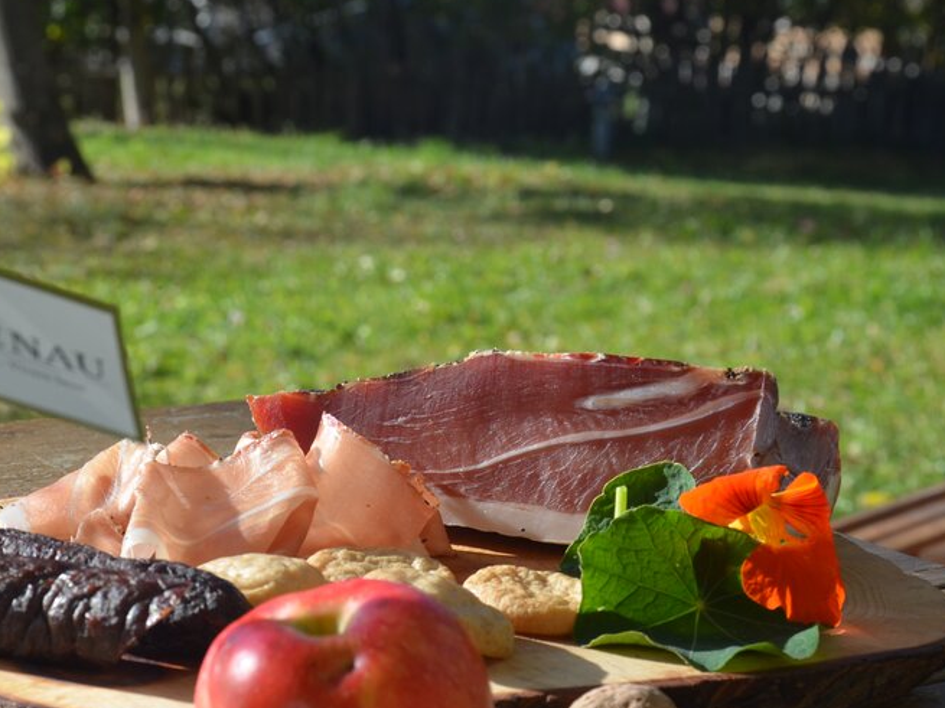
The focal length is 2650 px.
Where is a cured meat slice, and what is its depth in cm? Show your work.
Pixel: (559, 431)
Edge pixels: (253, 417), (833, 431)
Size in pixels = √((833 − 253)² + (431 − 417)²) = 580 px
Physical size ≈ 19.9 cm
Distance = focal length × physical size ÷ size in pixels = 2650 × 19.9 ÷ 580 = 90.9 cm
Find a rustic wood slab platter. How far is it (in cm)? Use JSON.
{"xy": [528, 687], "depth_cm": 73.4}
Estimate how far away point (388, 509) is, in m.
0.85
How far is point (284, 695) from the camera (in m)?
0.64
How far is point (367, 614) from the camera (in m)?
0.64
